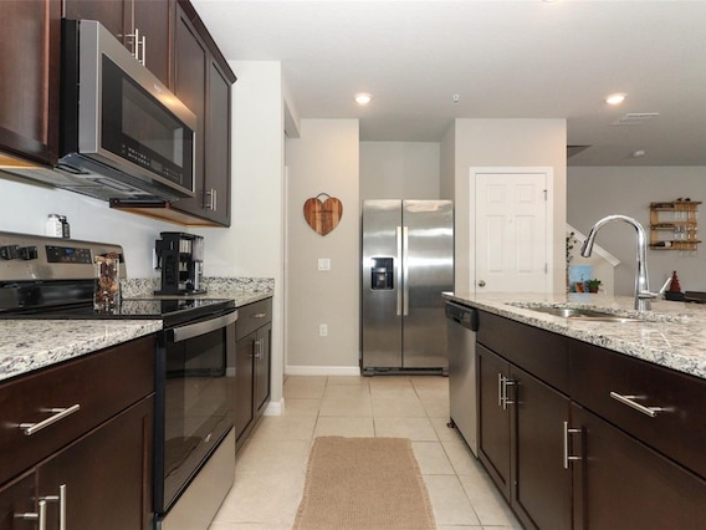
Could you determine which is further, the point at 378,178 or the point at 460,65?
the point at 378,178

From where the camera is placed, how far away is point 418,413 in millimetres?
2906

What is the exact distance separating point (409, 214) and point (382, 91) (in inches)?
47.1

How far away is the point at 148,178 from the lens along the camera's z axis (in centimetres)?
159

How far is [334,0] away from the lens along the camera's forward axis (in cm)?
226

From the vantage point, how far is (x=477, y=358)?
200 cm

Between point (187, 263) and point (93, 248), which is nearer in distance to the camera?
point (93, 248)

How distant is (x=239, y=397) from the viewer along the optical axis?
6.83 ft

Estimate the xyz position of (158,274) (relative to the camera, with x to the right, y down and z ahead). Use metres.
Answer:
(-1.24, 0.06, 2.52)

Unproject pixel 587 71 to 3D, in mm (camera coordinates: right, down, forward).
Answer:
(1827, -1508, 3085)

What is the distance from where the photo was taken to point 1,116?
98cm

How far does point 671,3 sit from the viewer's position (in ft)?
7.51

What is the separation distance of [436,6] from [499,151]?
2138 mm

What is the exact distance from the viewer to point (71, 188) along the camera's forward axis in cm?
168

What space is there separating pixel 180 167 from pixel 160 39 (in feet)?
1.99

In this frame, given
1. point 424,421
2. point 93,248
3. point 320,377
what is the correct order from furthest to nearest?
1. point 320,377
2. point 424,421
3. point 93,248

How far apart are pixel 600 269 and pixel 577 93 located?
2.36 meters

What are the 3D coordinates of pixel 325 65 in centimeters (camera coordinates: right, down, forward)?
(-21, -151, 299)

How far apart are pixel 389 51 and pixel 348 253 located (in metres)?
1.91

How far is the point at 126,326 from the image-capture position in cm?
107

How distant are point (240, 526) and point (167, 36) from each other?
2.26 m

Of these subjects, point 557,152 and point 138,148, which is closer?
point 138,148

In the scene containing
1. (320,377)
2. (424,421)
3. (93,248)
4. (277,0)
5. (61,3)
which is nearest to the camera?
(61,3)
